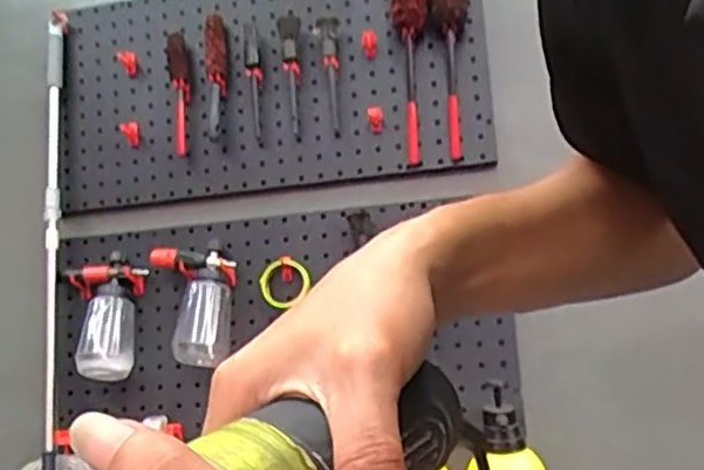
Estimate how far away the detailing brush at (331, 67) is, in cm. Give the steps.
Opposite edges: (333, 16), (335, 136)
True span across the line of sight ≈ 22.6 cm
Span in the image = √((335 − 333)² + (136 − 16)²) = 120 px
Focal length ≈ 750 px
Distance = focal length × true span / span in the image = 750 × 22.6 / 120 = 141.2 cm
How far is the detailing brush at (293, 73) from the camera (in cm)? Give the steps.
Opposite edges: (292, 12), (294, 136)
True span across the line of sight ≈ 23.7 cm
Span in the image = √((294 − 292)² + (136 − 12)²) = 124 px
Distance = focal length × true span / span in the image = 750 × 23.7 / 124 = 143.3 cm
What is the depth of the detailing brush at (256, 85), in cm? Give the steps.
Opposite edges: (246, 24), (260, 143)
True span across the line of sight ≈ 23.2 cm
Span in the image = √((260 − 246)² + (143 − 24)²) = 120 px
Distance = focal length × true span / span in the image = 750 × 23.2 / 120 = 145.0 cm
